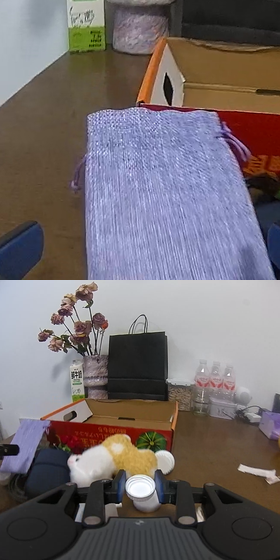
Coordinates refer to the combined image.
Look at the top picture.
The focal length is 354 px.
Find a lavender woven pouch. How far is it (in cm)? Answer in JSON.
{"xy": [169, 198], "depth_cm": 19.6}
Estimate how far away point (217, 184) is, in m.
0.202
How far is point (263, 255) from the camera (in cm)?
17.4
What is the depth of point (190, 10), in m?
0.601
